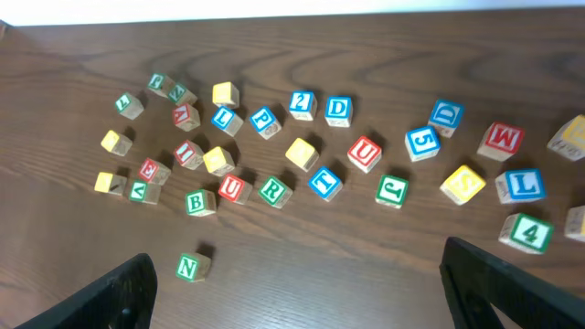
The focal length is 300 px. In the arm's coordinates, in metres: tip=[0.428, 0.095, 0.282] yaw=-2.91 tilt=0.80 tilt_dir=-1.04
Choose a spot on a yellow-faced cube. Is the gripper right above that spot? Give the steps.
Yellow-faced cube: pixel (463, 183)
Going straight down, the gripper lands at: (360, 266)
Gap right in the image ≈ 0.118 m
Gap up in the image ≈ 0.086 m
Image right, in the arm's axes = (cos(yaw), sin(yaw)) = (cos(-2.91), sin(-2.91)) = (-0.973, -0.230)
Image up, in the arm's axes = (-sin(yaw), cos(yaw)) = (0.230, -0.973)
Move = gap right × image right + gap up × image up = 0.118 × (-0.973, -0.230) + 0.086 × (0.230, -0.973) = (-0.095, -0.111) m
Target = tip + move = (0.428, 0.095) + (-0.095, -0.111) = (0.333, -0.016) m
Distance to move = √((-0.095)² + (-0.111)²) = 0.146 m
Lined up (within 0.02 m)? 0.146 ≥ 0.02, so no
